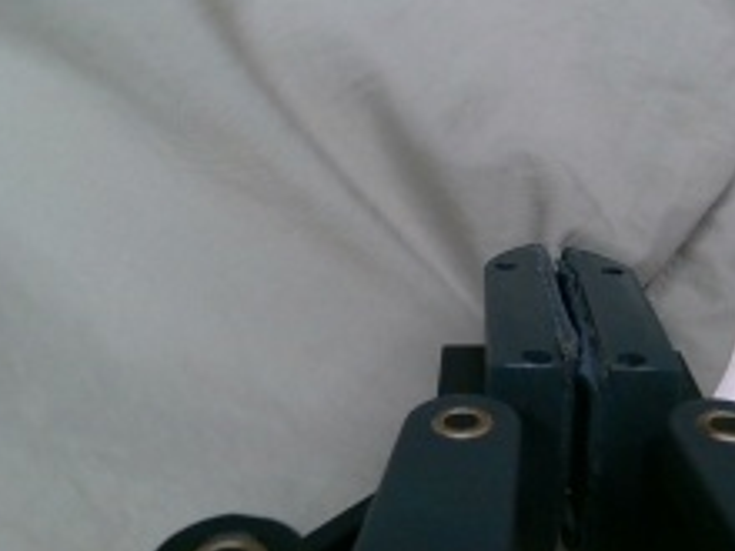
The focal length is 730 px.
Between the surface at (506, 465) and the surface at (178, 168), the greater distance from the camera belongs to the surface at (178, 168).
In this image, the depth of the surface at (11, 48) is roughly 14 cm.
Measured from the camera, the surface at (225, 452) is 11 cm away.
The camera is separated from the cloth @ (205, 138) by 12 cm.
